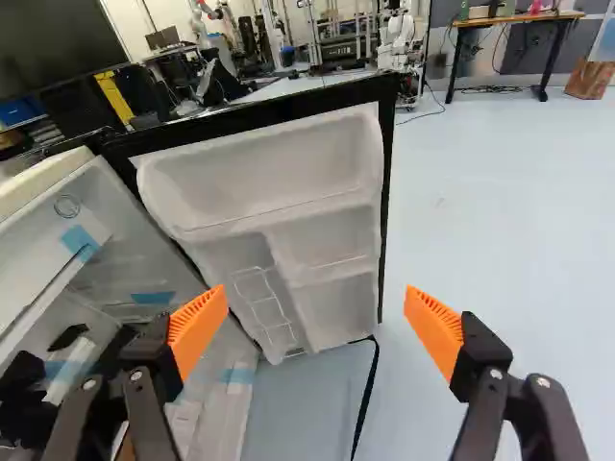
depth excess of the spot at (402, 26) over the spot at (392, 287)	1.08 m
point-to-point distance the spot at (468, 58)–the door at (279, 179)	3.67 m
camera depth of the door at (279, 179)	0.40 m
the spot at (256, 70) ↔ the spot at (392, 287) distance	7.62 m
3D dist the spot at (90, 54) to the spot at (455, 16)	4.28 m
